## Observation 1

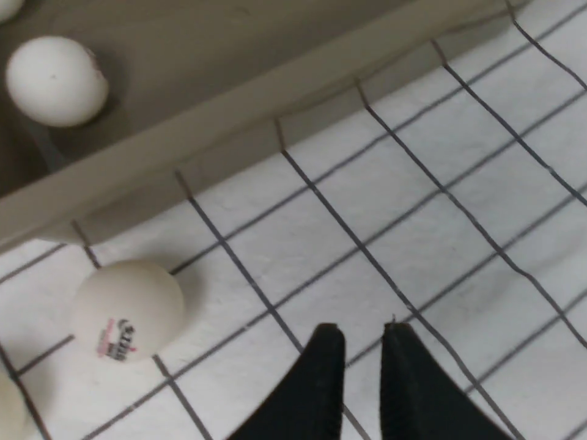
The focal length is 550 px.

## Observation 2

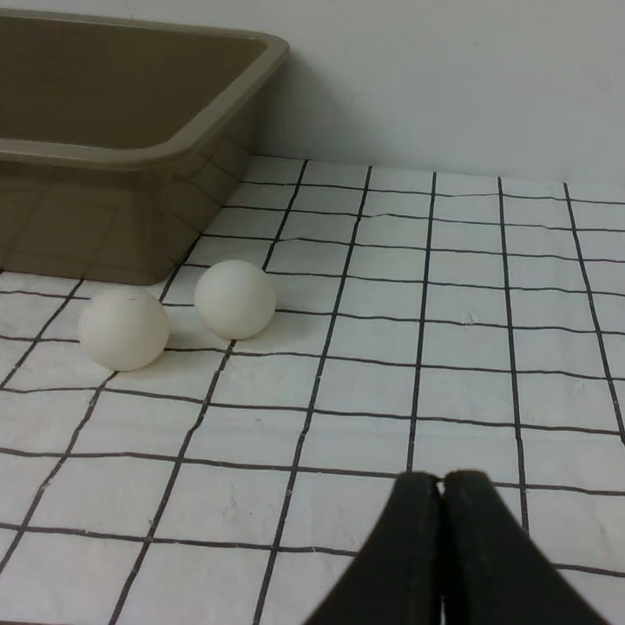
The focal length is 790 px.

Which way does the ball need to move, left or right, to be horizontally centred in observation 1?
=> Right
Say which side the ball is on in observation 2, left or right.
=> Left
